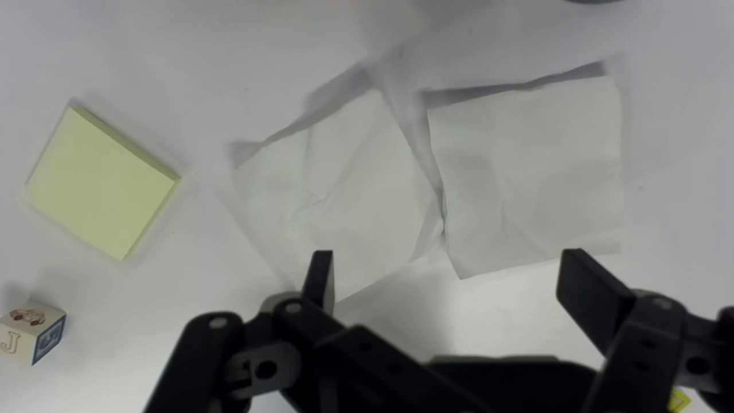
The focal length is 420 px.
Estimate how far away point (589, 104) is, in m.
0.267
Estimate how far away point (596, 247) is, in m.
0.301
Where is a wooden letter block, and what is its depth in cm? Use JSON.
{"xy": [31, 332], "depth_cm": 30.5}
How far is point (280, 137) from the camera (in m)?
0.281
